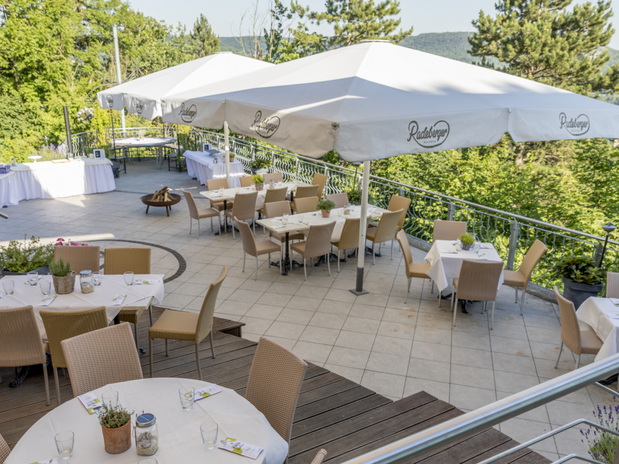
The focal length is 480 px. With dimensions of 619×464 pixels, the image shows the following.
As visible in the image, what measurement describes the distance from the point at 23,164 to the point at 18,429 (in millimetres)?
9608

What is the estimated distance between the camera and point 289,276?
7172 millimetres

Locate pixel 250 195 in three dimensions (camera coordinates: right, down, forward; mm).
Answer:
(-1059, -655, 8454)

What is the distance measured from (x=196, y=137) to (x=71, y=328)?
1299 centimetres

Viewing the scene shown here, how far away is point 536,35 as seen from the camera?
24485mm

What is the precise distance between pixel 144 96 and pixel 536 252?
5.91 meters

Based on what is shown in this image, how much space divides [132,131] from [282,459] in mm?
18484

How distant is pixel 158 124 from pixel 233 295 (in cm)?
1767

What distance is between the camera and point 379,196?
1052 cm

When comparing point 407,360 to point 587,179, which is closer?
point 407,360

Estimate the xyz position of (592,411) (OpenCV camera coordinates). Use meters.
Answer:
(2.44, 1.55, 4.33)

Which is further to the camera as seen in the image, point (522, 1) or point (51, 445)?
point (522, 1)

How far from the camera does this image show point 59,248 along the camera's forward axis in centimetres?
526

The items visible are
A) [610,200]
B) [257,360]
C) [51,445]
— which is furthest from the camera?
[610,200]

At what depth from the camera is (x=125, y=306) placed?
413 centimetres

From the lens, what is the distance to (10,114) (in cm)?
2128

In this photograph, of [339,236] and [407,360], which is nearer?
[407,360]

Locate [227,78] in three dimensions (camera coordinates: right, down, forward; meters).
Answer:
(-1.22, -2.27, 7.04)

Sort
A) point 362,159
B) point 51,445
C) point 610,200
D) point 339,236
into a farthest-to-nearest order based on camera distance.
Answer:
point 610,200, point 339,236, point 362,159, point 51,445

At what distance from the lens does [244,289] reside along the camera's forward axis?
21.7 ft

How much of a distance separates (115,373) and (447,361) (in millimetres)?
3307

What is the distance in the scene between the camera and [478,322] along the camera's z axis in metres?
5.96

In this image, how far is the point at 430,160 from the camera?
82.1 ft
